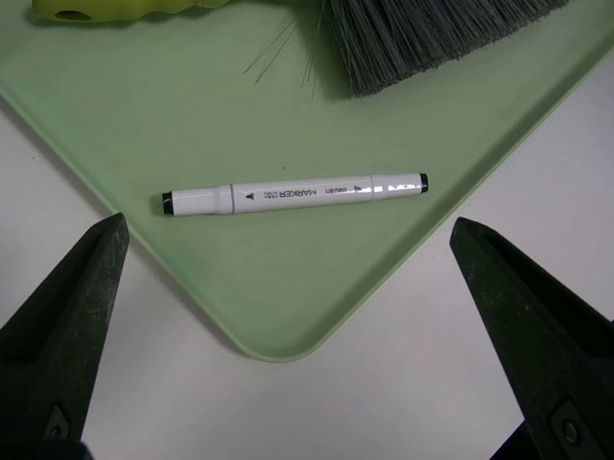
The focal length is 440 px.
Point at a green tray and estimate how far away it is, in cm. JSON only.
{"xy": [133, 93], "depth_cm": 23.8}
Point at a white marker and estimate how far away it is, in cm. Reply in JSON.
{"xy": [268, 196], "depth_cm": 23.4}
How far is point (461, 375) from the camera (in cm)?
27.2
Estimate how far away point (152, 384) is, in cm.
24.2
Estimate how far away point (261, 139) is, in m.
0.249
